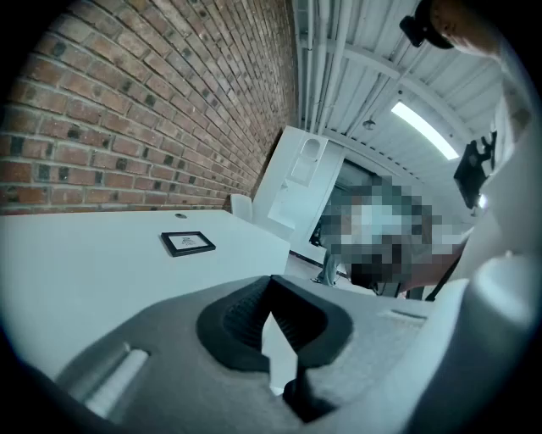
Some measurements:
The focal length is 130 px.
<question>distance camera the point at (336, 136)
Give it in feet. Digits only.</question>
<answer>7.8</answer>
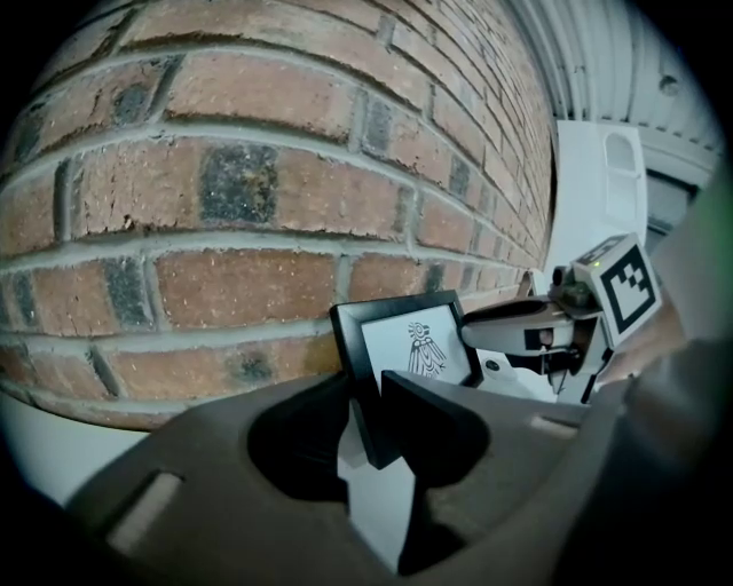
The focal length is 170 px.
<question>distance camera the point at (238, 171)
Give it in feet. Digits only.</question>
<answer>0.2</answer>
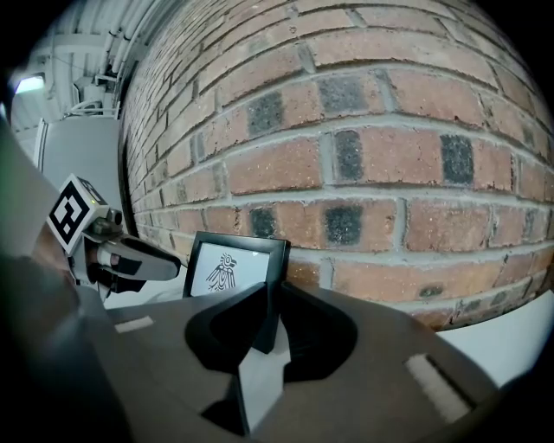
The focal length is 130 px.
<question>distance camera the point at (269, 165)
Give it in feet. Digits only.</question>
<answer>0.4</answer>
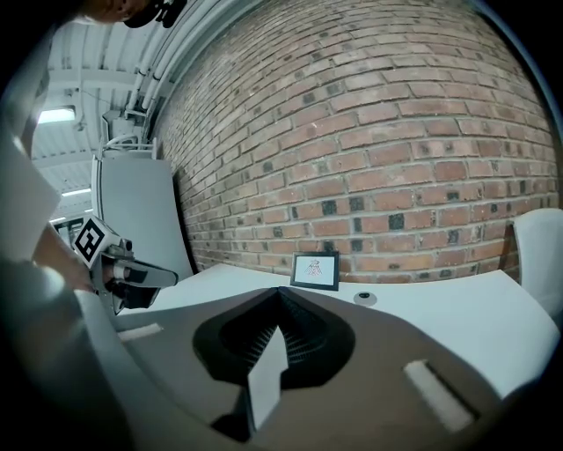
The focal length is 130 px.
<question>distance camera the point at (279, 132)
Give it in feet. Digits only.</question>
<answer>1.3</answer>
